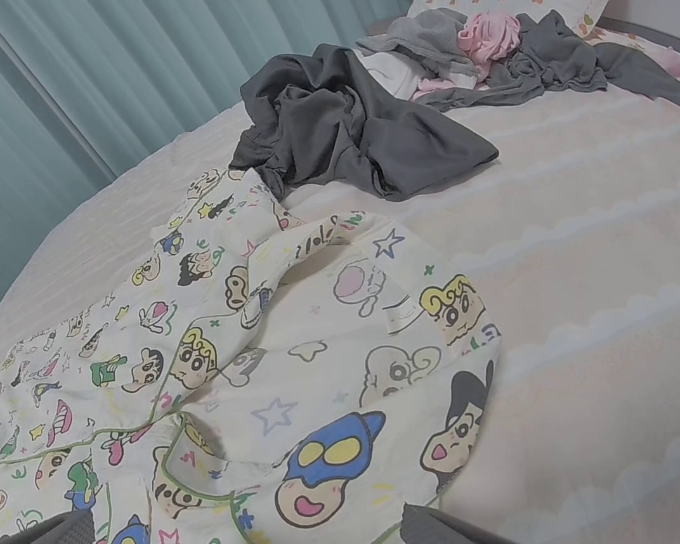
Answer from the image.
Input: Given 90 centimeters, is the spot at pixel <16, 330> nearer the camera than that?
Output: Yes.
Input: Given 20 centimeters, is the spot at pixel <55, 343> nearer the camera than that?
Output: No.
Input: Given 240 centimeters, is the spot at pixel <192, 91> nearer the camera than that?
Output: Yes.
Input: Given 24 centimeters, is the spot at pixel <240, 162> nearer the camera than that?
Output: No.
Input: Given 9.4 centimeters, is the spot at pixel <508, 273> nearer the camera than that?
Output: No.
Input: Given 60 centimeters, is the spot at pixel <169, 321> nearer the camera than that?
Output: Yes.
